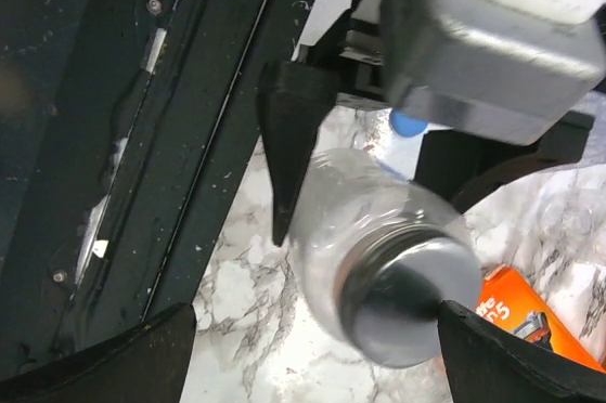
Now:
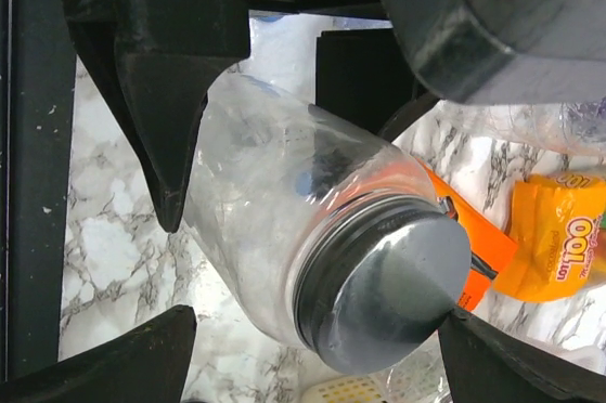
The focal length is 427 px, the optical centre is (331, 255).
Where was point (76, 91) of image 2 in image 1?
[249, 164]
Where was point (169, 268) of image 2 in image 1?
[275, 318]
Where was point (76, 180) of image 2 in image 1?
[227, 229]
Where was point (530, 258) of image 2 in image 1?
out of view
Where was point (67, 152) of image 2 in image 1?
[228, 206]
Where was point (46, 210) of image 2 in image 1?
[197, 248]
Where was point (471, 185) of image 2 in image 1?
[569, 309]
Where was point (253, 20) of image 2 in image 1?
[393, 133]
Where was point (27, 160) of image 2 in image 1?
[199, 207]
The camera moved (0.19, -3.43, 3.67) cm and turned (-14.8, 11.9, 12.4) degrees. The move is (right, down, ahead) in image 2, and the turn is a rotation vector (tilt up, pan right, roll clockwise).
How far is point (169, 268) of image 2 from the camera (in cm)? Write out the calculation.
In image 1: (275, 318)
Lens distortion: small
With the camera's turn undone = (275, 318) rotated by (14.8, -11.9, -12.4) degrees = (186, 229)
Parallax in y = 229 − 268 = -39 px
Pixels from centre = 229 − 255 = -26 px
Depth = (focal length × move down − pixels from centre × move ahead) / parallax = (427 × (-3.43) − (-26) × 3.67) / (-39) = (-1464.61 − (-95.42)) / (-39) = -1369.19 / (-39) = 35.1 cm
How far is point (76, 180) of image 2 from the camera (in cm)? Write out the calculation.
In image 1: (227, 229)
Lens distortion: small
With the camera's turn undone = (227, 229) rotated by (14.8, -11.9, -12.4) degrees = (103, 145)
Parallax in y = 145 − 180 = -35 px
Pixels from centre = 145 − 255 = -110 px
Depth = (focal length × move down − pixels from centre × move ahead) / parallax = (427 × (-3.43) − (-110) × 3.67) / (-35) = (-1464.61 − (-403.7)) / (-35) = -1060.91 / (-35) = 30.3 cm
